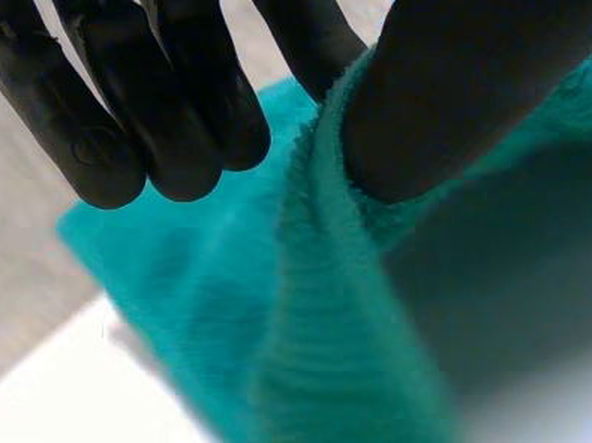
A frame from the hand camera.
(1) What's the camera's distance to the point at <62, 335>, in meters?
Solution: 0.561 meters.
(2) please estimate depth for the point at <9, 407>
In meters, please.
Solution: 0.485 meters.
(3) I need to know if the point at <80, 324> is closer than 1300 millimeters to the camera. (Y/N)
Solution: Y.
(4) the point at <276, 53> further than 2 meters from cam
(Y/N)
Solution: N.
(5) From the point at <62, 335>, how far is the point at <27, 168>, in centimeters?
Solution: 17.0 centimeters.
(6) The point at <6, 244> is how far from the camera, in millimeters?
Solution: 552 millimeters.
